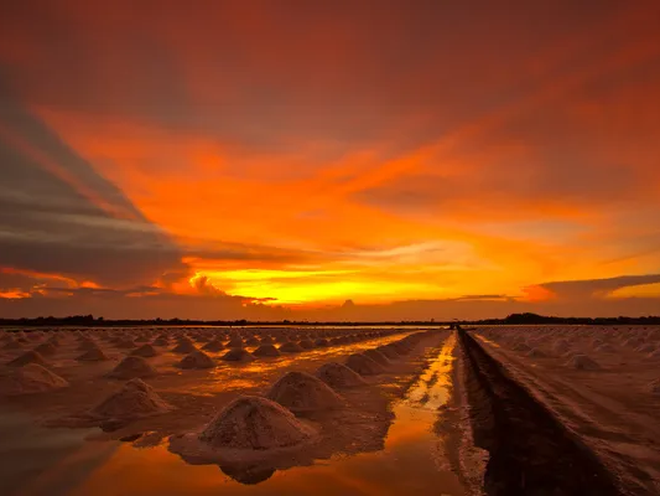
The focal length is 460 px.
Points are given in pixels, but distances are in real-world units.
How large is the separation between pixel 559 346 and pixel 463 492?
33408 millimetres

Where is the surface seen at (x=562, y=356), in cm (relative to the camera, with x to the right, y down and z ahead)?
(1540, 721, 3036)

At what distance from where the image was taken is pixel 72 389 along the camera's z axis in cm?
1568

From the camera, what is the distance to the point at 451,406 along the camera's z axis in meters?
13.1

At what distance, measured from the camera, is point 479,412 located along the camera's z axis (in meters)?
12.1

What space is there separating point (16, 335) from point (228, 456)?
187 feet

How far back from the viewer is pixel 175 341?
4659 centimetres

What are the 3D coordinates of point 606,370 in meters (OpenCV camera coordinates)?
(13.70, 6.08, 22.80)

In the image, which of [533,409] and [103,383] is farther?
[103,383]

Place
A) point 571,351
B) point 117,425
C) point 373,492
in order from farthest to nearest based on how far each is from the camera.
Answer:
1. point 571,351
2. point 117,425
3. point 373,492

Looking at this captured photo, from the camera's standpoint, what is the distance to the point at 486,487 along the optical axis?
20.9ft

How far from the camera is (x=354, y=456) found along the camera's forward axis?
8109 mm

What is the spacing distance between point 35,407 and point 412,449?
1074 cm

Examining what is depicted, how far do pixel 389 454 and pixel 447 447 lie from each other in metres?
1.24

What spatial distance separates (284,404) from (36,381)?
372 inches

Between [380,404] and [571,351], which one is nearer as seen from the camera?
[380,404]

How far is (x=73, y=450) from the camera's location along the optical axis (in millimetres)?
8457

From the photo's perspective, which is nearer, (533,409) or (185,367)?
(533,409)

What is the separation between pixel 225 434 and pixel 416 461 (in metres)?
3.59

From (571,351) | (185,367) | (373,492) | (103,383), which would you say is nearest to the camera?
(373,492)

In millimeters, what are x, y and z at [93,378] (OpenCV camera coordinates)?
(-9713, 5386, 18650)

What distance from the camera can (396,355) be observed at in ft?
97.7

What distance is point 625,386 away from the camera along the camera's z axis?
56.7 feet
